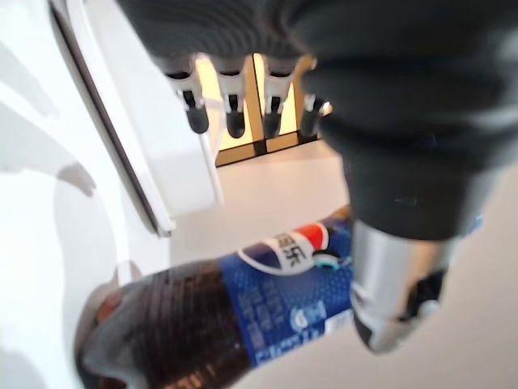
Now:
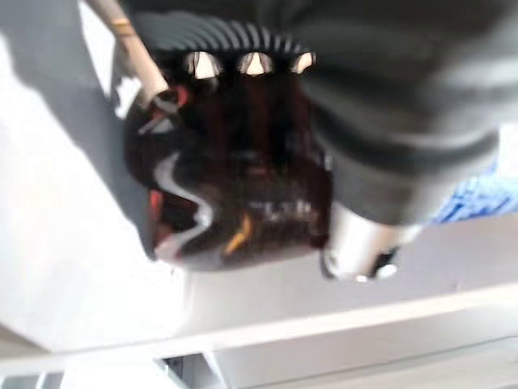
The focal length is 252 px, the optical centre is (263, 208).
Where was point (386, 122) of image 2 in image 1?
on the gripper
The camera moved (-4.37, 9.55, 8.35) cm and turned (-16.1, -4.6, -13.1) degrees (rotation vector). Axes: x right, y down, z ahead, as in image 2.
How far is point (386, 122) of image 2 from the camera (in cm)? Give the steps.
Match in image 1: it moves with the camera, so can't triangulate
Depth ≈ 5.1 cm
